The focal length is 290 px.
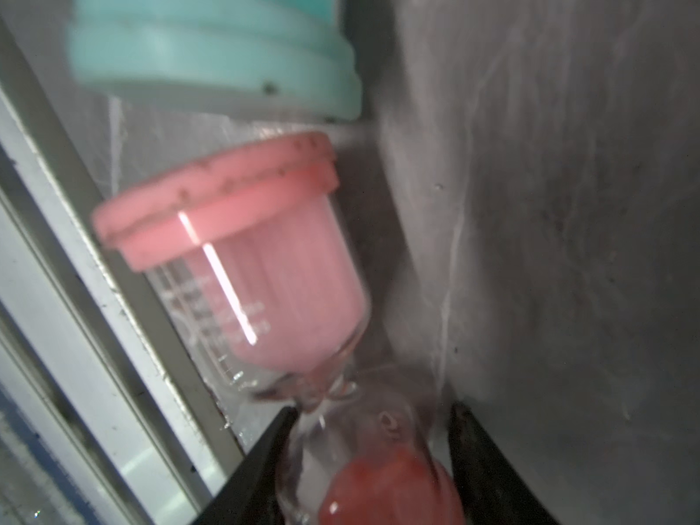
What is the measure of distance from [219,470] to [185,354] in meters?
0.042

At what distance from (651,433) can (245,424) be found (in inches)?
5.15

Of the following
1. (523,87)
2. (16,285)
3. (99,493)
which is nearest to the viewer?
(523,87)

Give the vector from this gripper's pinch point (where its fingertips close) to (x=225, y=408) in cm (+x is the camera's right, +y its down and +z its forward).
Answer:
(-4.7, -0.3, 0.6)

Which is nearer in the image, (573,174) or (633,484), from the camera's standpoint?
(573,174)

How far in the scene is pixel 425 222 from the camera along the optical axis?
0.255ft

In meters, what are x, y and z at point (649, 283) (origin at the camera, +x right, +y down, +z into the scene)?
(0.081, 0.005, 0.075)

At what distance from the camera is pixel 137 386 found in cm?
10.3

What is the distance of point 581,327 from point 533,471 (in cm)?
5.1

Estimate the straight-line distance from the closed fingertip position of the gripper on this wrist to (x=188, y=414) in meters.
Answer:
0.060

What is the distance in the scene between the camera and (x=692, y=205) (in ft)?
0.225

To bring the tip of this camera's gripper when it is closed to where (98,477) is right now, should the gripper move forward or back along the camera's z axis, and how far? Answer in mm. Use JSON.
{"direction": "forward", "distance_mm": 19}

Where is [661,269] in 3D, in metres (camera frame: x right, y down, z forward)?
(0.083, 0.002, 0.074)

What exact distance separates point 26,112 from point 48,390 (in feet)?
0.269

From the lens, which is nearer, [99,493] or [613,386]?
[613,386]

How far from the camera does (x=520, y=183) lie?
0.236 ft

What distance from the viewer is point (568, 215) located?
0.239ft

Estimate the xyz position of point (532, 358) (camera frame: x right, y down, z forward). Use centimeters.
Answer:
(5.4, 2.7, 8.6)

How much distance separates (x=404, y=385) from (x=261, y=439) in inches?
1.73

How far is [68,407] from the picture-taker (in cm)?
10.6

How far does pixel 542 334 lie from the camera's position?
0.272 feet

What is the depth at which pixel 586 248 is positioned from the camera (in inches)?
2.94

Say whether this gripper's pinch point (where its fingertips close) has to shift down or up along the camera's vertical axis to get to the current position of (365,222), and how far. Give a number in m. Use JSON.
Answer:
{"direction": "up", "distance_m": 0.059}

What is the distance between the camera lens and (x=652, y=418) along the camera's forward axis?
87 mm

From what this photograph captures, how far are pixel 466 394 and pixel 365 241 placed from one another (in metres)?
0.056

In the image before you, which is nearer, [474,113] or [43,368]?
[474,113]

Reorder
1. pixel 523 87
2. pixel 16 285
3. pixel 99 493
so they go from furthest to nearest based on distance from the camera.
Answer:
pixel 99 493 → pixel 16 285 → pixel 523 87
